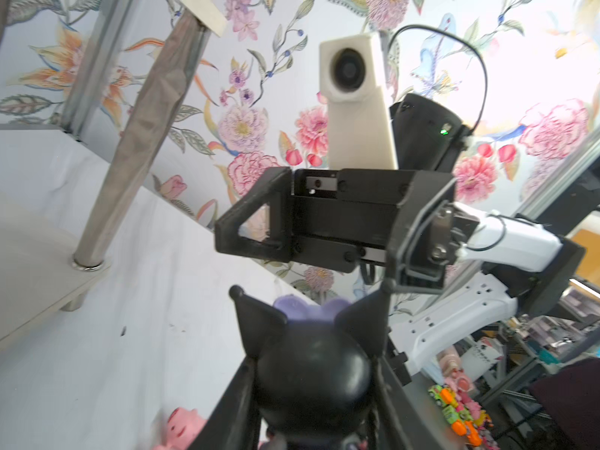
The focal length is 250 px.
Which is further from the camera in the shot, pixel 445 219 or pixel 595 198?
pixel 595 198

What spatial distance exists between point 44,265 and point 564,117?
988mm

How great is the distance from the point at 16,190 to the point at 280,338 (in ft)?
1.731

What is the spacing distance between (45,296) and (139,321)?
0.124 m

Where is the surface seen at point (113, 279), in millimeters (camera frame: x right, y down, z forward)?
(-268, 73, 383)

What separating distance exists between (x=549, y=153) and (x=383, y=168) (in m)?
0.724

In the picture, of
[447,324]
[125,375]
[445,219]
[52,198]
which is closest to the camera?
[445,219]

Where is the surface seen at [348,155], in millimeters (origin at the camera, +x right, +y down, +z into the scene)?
(35, -46, 176)

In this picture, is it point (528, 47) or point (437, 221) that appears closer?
point (437, 221)

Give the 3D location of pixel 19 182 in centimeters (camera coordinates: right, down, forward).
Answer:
(-42.7, -6.1, 41.0)

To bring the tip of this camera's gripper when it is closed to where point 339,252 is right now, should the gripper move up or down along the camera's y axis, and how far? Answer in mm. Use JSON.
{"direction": "up", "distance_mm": 31}

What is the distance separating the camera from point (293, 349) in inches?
2.93

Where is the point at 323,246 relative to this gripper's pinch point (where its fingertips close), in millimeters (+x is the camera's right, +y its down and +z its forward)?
(12, -34, 88)

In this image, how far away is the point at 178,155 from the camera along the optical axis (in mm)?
653

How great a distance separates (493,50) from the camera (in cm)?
53.8

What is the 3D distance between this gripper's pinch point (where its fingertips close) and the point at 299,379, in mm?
28

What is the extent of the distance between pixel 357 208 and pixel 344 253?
0.101ft

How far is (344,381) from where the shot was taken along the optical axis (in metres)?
0.070

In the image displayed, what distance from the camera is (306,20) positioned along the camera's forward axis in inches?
21.55

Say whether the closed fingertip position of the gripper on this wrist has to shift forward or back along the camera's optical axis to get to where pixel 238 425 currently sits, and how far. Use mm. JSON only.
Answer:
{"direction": "back", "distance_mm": 29}

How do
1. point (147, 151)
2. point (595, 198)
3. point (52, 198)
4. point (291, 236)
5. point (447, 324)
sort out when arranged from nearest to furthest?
1. point (291, 236)
2. point (147, 151)
3. point (447, 324)
4. point (52, 198)
5. point (595, 198)

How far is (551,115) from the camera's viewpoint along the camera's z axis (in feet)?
1.868

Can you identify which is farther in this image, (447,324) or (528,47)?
(528,47)

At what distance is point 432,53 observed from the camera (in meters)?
0.547

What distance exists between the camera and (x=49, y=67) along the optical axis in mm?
528

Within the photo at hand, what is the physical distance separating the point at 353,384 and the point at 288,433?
0.021m

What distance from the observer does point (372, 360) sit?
85 millimetres
